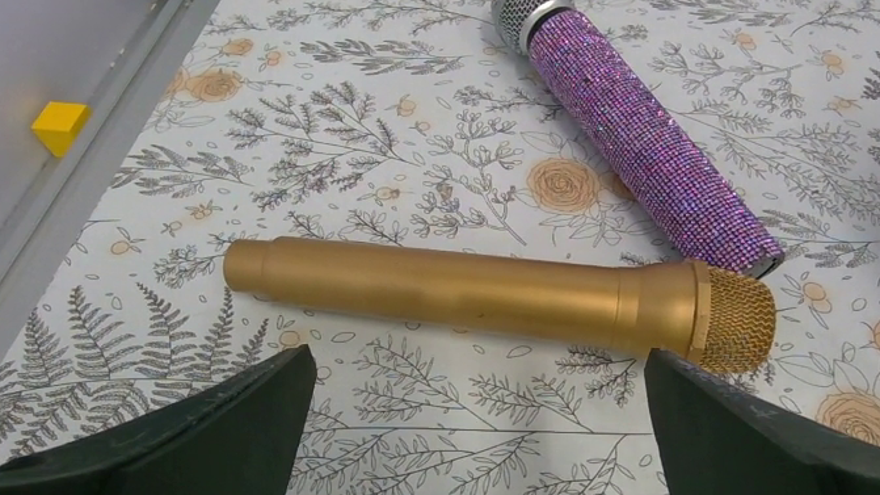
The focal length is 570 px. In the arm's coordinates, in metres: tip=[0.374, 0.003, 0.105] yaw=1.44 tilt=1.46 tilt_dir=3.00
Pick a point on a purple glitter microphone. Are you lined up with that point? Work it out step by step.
Purple glitter microphone: pixel (695, 208)
Spot straight below the gripper: (473, 467)
Error right in the picture ≈ 0.101 m
Error up in the picture ≈ 0.108 m
Picture right, in the arm's axes = (cos(yaw), sin(yaw)) = (cos(1.44), sin(1.44)) = (0.130, 0.991)
Picture up, in the arm's axes = (-sin(yaw), cos(yaw)) = (-0.991, 0.130)
Move = error right × picture right + error up × picture up = 0.101 × (0.130, 0.991) + 0.108 × (-0.991, 0.130) = (-0.094, 0.114) m
Goal = tip + move = (0.374, 0.003) + (-0.094, 0.114) = (0.280, 0.117) m
Distance to move = √((-0.094)² + 0.114²) = 0.148 m
Lined up (within 0.02 m)? 0.148 ≥ 0.02, so no
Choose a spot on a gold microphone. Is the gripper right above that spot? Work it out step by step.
Gold microphone: pixel (691, 309)
Spot straight below the gripper: (473, 467)
Error right in the picture ≈ 0.083 m
Error up in the picture ≈ 0.048 m
Picture right, in the arm's axes = (cos(yaw), sin(yaw)) = (cos(1.44), sin(1.44)) = (0.130, 0.991)
Picture up, in the arm's axes = (-sin(yaw), cos(yaw)) = (-0.991, 0.130)
Move = error right × picture right + error up × picture up = 0.083 × (0.130, 0.991) + 0.048 × (-0.991, 0.130) = (-0.037, 0.088) m
Goal = tip + move = (0.374, 0.003) + (-0.037, 0.088) = (0.337, 0.091) m
Distance to move = √((-0.037)² + 0.088²) = 0.095 m
Lined up (within 0.02 m)? 0.095 ≥ 0.02, so no
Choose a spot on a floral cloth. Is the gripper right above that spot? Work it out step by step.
Floral cloth: pixel (356, 122)
Spot straight below the gripper: (473, 467)
Error right in the picture ≈ -0.070 m
Error up in the picture ≈ 0.199 m
Picture right, in the arm's axes = (cos(yaw), sin(yaw)) = (cos(1.44), sin(1.44)) = (0.130, 0.991)
Picture up, in the arm's axes = (-sin(yaw), cos(yaw)) = (-0.991, 0.130)
Move = error right × picture right + error up × picture up = -0.070 × (0.130, 0.991) + 0.199 × (-0.991, 0.130) = (-0.206, -0.043) m
Goal = tip + move = (0.374, 0.003) + (-0.206, -0.043) = (0.168, -0.040) m
Distance to move = √((-0.206)² + (-0.043)²) = 0.210 m
Lined up (within 0.02 m)? 0.210 ≥ 0.02, so no
